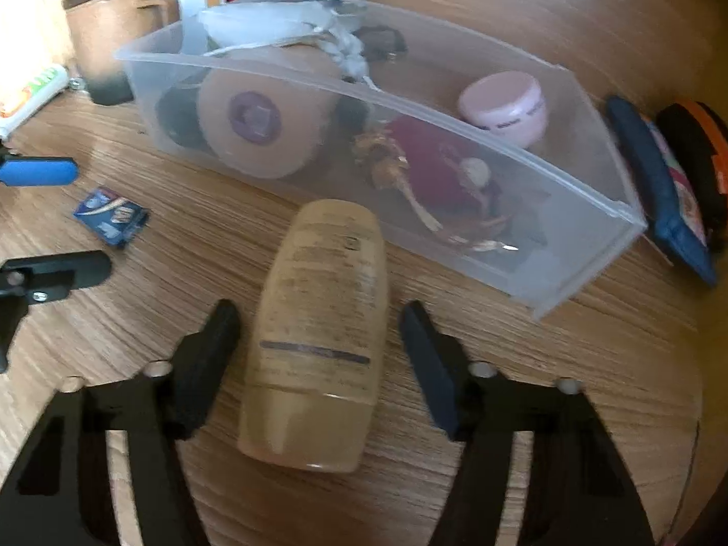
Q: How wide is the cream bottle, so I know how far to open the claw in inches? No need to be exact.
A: ~2 inches.
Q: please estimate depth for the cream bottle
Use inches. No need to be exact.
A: ~4 inches.
